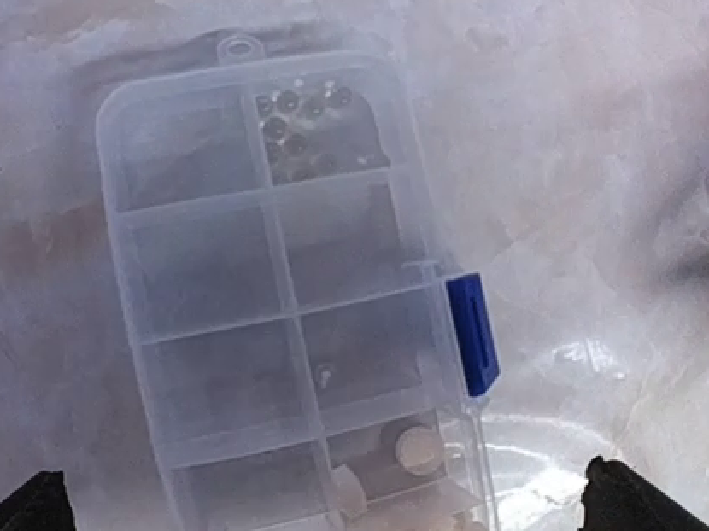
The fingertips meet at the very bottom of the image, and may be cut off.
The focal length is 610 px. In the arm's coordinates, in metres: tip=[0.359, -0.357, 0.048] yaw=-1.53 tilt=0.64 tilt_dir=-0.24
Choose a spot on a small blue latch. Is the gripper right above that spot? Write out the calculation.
Small blue latch: pixel (465, 289)
Going straight down, the gripper lands at: (295, 454)
Gap right in the image ≈ 0.040 m
Gap up in the image ≈ 0.037 m
Image right, in the arm's axes = (cos(yaw), sin(yaw)) = (cos(-1.53), sin(-1.53)) = (0.041, -0.999)
Image up, in the arm's axes = (-sin(yaw), cos(yaw)) = (0.999, 0.041)
Move = gap right · image right + gap up · image up = 0.040 · (0.041, -0.999) + 0.037 · (0.999, 0.041) = (0.039, -0.038) m
Goal = tip + move = (0.359, -0.357) + (0.039, -0.038) = (0.398, -0.395) m
Length of the move = √(0.039² + (-0.038)²) = 0.054 m
Lined up (within 0.02 m)? 0.054 ≥ 0.02, so no
